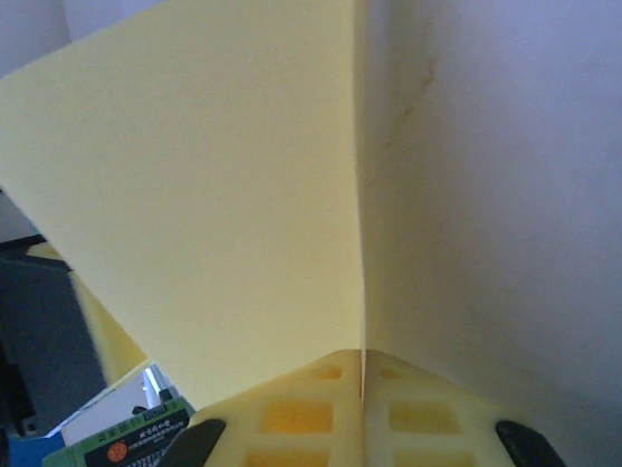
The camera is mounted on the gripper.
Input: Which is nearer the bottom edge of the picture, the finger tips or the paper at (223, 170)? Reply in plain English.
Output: The finger tips are nearer the bottom of the picture than the paper at (223, 170).
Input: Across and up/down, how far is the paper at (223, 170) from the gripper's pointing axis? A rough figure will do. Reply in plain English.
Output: Aligning the claw with the paper at (223, 170) in the gripper's own frame takes 3 cm left and 3 cm up.
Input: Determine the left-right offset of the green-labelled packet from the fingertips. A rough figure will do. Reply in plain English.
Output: In the left-right direction, the green-labelled packet is displaced from the claw by 18 cm left.
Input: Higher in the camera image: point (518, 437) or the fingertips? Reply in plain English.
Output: In the camera image, the fingertips appear higher than point (518, 437).
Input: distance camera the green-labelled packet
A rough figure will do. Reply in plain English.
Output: From the viewpoint of this photo, the green-labelled packet is 32 cm away.
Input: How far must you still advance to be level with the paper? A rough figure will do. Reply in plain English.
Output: The fingertips would draw even with the paper after a forward move of 3 cm.
